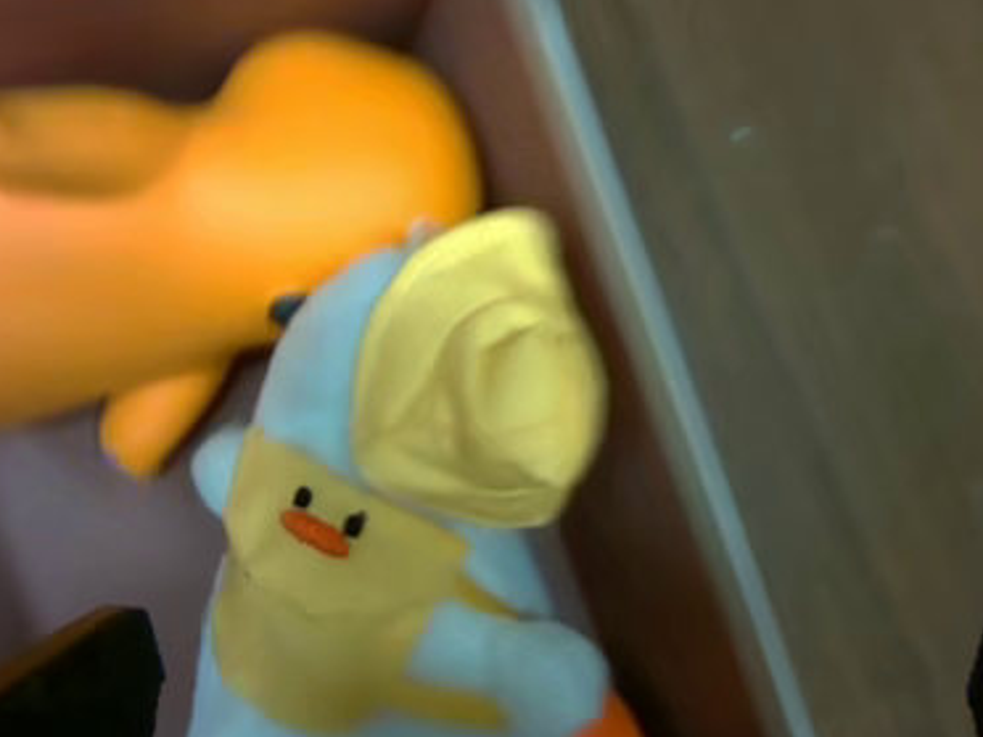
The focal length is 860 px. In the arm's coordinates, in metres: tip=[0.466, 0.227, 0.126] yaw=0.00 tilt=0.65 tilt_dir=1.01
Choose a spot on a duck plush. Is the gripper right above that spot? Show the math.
Duck plush: pixel (389, 563)
Spot straight below the gripper: (413, 571)
Offset right in the picture ~ -0.005 m
Offset up in the picture ~ 0.001 m
Picture right, in the arm's axes = (cos(yaw), sin(yaw)) = (cos(0.00), sin(0.00)) = (1.000, 0.000)
Picture up, in the arm's axes = (-sin(yaw), cos(yaw)) = (0.000, 1.000)
Move = offset right * picture right + offset up * picture up = -0.005 * (1.000, 0.000) + 0.001 * (0.000, 1.000) = (-0.005, 0.001) m
Goal = tip + move = (0.466, 0.227) + (-0.005, 0.001) = (0.461, 0.228) m
Length of the move = sqrt((-0.005)**2 + 0.001**2) = 0.005 m
Lined up (within 0.02 m)? 0.005 < 0.02, so yes
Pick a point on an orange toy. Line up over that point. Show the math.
Orange toy: pixel (62, 191)
Spot straight below the gripper: (413, 571)
Offset right in the picture ~ -0.062 m
Offset up in the picture ~ 0.065 m
Picture right, in the arm's axes = (cos(yaw), sin(yaw)) = (cos(0.00), sin(0.00)) = (1.000, 0.000)
Picture up, in the arm's axes = (-sin(yaw), cos(yaw)) = (0.000, 1.000)
Move = offset right * picture right + offset up * picture up = -0.062 * (1.000, 0.000) + 0.065 * (0.000, 1.000) = (-0.062, 0.065) m
Goal = tip + move = (0.466, 0.227) + (-0.062, 0.065) = (0.404, 0.292) m
Length of the move = sqrt((-0.062)**2 + 0.065**2) = 0.090 m
Lined up before the move (within 0.02 m)? 0.090 >= 0.02, so no
